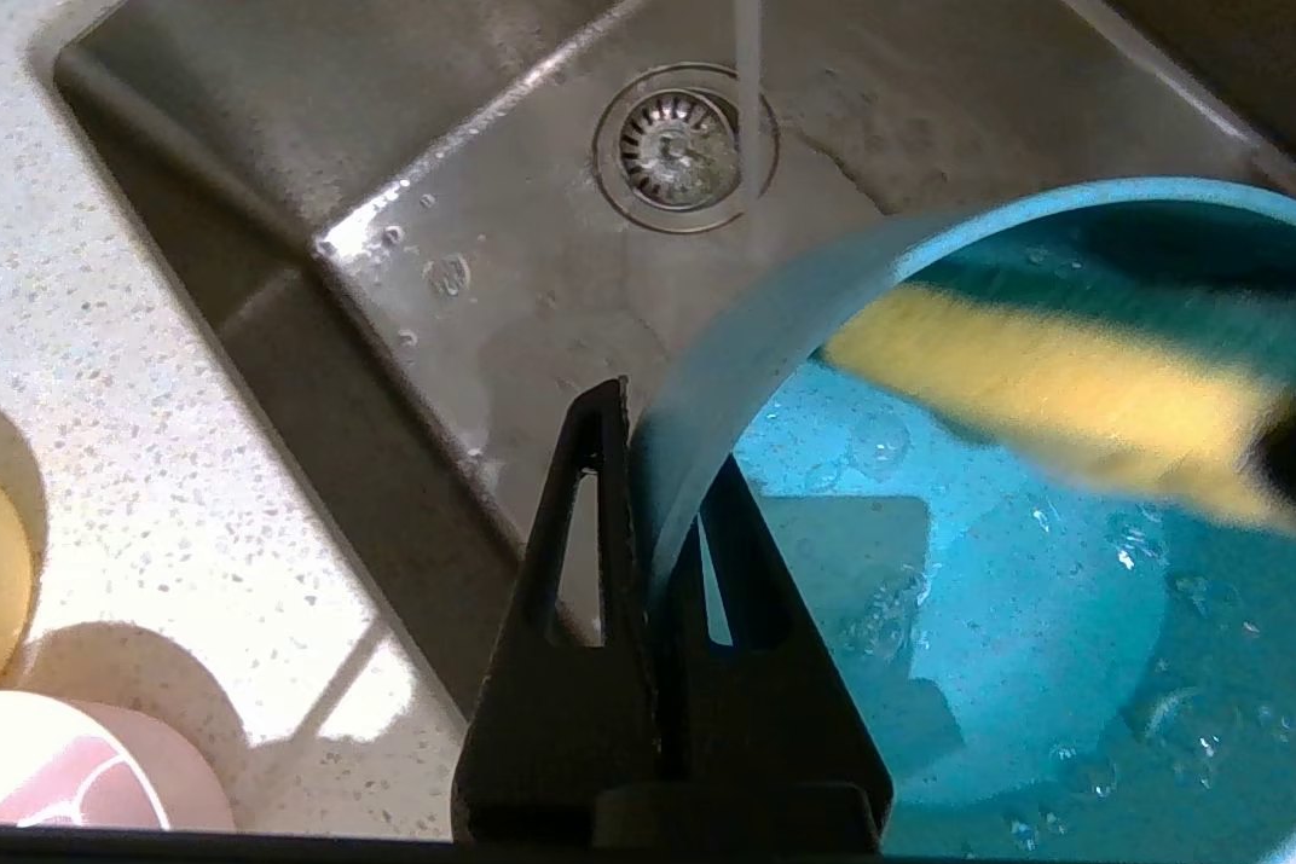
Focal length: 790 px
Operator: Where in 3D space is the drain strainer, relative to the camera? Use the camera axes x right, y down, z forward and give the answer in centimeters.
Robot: (6.4, -18.5, 46.9)
